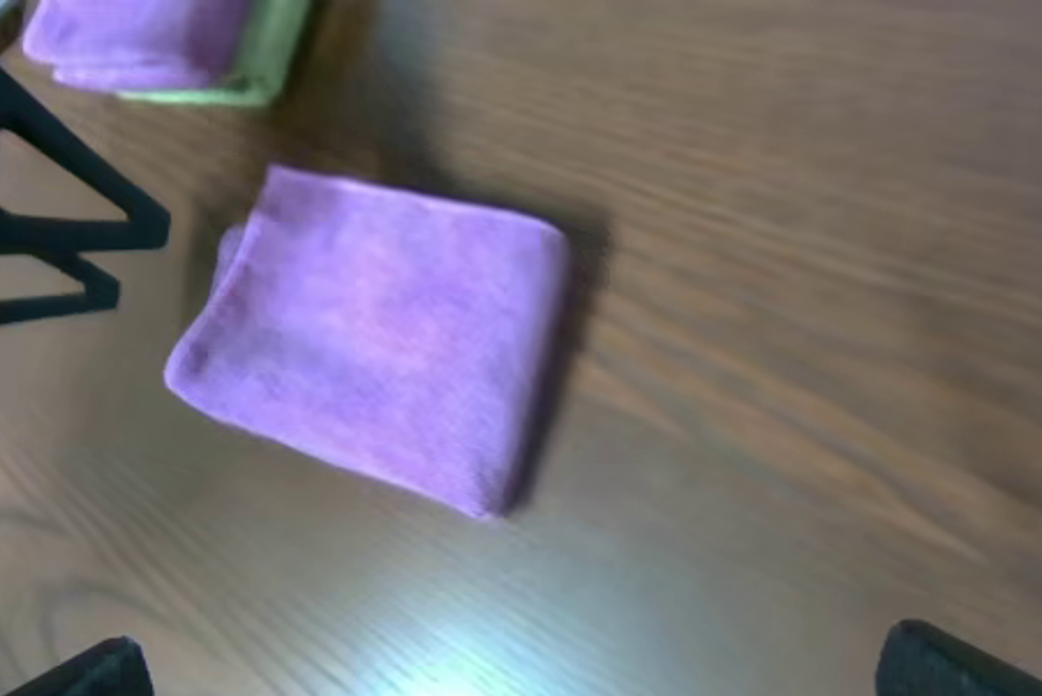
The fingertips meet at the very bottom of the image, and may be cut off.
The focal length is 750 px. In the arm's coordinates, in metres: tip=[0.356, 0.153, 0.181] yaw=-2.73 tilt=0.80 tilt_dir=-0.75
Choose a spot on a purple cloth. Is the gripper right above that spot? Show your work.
Purple cloth: pixel (361, 348)
Spot straight below the gripper: (701, 657)
Offset right in the image ~ -0.119 m
Offset up in the image ~ 0.117 m
Image right, in the arm's axes = (cos(yaw), sin(yaw)) = (cos(-2.73), sin(-2.73)) = (-0.916, -0.400)
Image up, in the arm's axes = (-sin(yaw), cos(yaw)) = (0.400, -0.916)
Move = offset right * image right + offset up * image up = -0.119 * (-0.916, -0.400) + 0.117 * (0.400, -0.916) = (0.156, -0.060) m
Goal = tip + move = (0.356, 0.153) + (0.156, -0.060) = (0.512, 0.093) m
Distance to move = sqrt(0.156**2 + (-0.060)**2) = 0.167 m
Lined up (within 0.02 m)? 0.167 >= 0.02, so no
